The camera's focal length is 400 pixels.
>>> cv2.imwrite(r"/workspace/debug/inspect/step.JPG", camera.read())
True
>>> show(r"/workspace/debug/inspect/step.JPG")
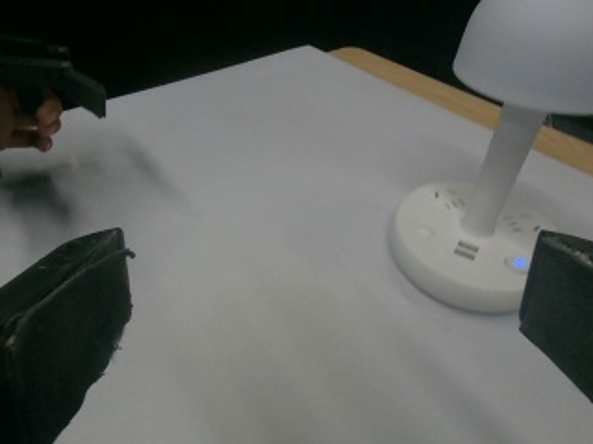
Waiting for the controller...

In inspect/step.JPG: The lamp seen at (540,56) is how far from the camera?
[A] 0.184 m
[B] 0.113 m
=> [A]
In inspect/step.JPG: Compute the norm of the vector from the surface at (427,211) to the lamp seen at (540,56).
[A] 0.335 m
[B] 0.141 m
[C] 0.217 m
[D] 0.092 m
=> [B]
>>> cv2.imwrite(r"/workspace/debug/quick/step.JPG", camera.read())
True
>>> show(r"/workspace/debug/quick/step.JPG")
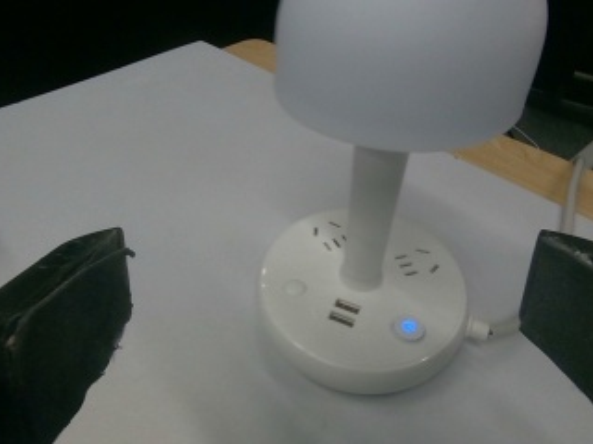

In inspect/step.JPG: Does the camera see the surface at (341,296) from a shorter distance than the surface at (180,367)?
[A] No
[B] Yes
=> [A]
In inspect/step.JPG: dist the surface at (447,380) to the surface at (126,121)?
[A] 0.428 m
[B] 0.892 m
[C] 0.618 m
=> [A]
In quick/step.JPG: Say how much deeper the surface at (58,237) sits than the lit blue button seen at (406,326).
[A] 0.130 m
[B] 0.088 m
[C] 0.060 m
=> [B]
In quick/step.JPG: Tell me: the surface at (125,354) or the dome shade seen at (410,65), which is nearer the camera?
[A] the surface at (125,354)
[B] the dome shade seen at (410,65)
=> [B]
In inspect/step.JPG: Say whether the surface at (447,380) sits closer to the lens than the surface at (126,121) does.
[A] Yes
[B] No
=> [A]
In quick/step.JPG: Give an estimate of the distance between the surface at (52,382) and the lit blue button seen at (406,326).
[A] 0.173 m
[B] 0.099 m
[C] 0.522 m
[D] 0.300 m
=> [A]
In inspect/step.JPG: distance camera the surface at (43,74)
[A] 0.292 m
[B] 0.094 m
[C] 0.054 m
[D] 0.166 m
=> [A]
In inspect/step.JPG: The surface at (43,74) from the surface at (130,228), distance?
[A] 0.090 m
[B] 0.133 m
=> [B]
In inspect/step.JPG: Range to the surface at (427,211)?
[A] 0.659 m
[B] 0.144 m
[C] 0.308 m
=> [C]
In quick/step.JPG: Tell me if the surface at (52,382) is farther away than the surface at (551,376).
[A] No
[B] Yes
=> [A]
